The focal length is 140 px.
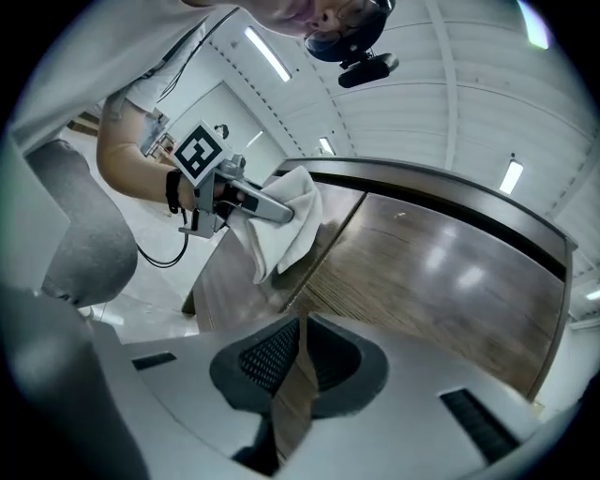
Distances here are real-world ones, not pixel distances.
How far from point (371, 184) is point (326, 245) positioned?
0.525ft

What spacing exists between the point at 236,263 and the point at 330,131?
3.64 meters

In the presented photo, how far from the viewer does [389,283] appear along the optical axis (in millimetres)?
172

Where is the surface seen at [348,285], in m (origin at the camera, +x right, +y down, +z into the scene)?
(0.072, 0.068, 0.203)

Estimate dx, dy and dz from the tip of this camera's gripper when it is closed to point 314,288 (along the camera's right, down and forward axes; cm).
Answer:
(3.0, 2.7, 12.4)

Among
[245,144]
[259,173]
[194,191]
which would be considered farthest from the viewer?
[259,173]

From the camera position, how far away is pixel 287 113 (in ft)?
9.61

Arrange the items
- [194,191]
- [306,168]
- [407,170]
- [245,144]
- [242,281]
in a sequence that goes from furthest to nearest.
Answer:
1. [245,144]
2. [306,168]
3. [242,281]
4. [407,170]
5. [194,191]

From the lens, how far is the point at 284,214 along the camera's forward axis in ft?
0.70

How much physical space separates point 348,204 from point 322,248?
103 millimetres

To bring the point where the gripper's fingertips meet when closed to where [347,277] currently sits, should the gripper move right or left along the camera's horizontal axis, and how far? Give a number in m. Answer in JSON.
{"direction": "right", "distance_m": 0.079}

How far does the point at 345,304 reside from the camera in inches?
7.54

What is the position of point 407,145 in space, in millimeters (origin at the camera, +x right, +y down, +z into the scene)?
(1961, -1755, 1939)

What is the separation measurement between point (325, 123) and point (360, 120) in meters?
0.84

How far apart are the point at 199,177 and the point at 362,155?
3739 millimetres

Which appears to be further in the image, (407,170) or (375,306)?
(407,170)

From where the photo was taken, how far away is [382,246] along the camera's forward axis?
201 mm

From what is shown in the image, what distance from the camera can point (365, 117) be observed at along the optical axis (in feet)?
6.55

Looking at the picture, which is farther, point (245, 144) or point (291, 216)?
point (245, 144)

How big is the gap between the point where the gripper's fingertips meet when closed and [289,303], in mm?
149

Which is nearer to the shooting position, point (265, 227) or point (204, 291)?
point (265, 227)

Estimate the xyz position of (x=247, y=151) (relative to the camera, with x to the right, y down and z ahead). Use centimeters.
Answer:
(-156.7, -264.7, 361.6)

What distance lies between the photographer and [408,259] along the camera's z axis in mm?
171

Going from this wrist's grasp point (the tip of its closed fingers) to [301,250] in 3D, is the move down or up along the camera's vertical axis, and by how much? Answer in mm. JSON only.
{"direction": "up", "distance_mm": 35}

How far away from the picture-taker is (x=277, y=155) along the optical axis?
4.14 m

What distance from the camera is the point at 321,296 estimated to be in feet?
0.71

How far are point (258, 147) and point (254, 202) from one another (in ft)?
15.16
